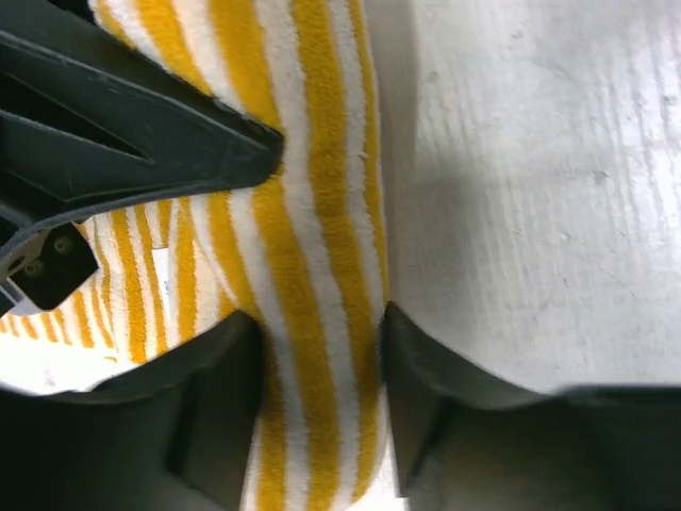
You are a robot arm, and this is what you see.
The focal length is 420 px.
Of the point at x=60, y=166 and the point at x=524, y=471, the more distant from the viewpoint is the point at x=60, y=166.
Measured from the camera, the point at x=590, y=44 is 11.6 cm away.
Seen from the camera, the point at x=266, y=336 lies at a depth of 12.7 cm.
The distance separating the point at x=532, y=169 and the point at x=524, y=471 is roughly 11.0 cm.
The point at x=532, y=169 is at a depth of 13.1 cm.
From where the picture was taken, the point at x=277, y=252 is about 12.0 cm away.
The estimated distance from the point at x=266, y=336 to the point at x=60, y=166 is 7.9 cm.
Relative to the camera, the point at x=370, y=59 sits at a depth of 11.6 cm.
